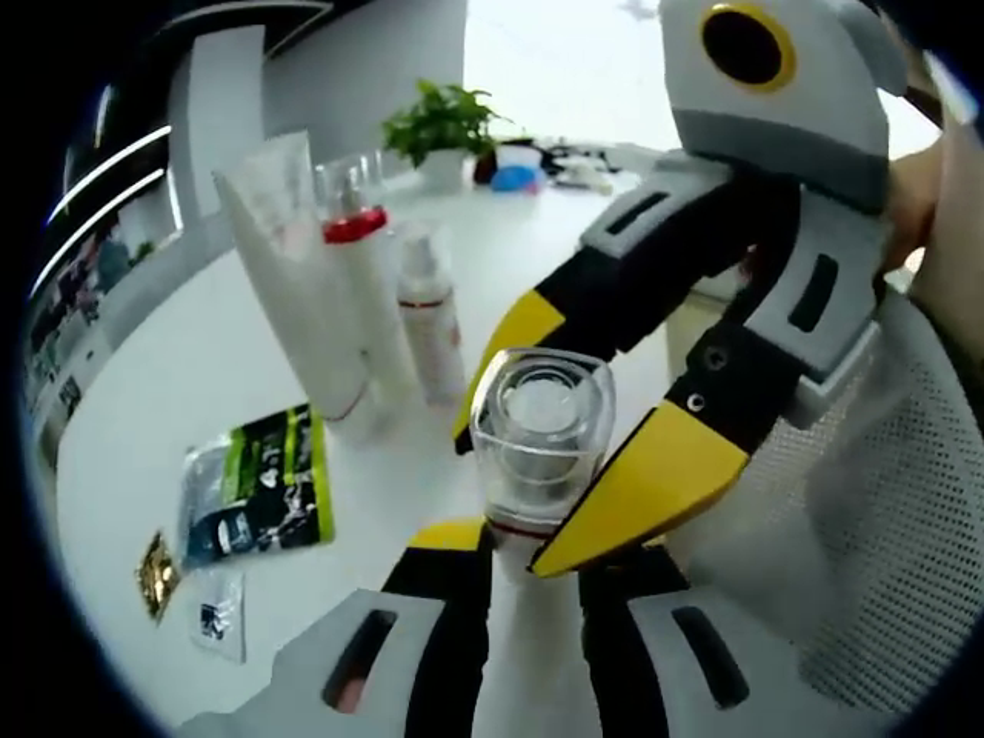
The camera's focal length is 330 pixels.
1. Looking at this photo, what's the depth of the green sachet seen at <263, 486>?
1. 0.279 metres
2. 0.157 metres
2.
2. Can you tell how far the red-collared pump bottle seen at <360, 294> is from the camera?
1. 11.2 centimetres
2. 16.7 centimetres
2.
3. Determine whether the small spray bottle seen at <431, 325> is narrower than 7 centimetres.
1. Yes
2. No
1.
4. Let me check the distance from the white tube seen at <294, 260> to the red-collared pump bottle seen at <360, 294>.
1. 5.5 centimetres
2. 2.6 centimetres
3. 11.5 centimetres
1.
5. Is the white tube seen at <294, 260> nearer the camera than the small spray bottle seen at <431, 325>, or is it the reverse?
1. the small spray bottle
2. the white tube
2.
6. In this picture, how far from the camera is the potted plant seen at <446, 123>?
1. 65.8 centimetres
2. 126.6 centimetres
1.
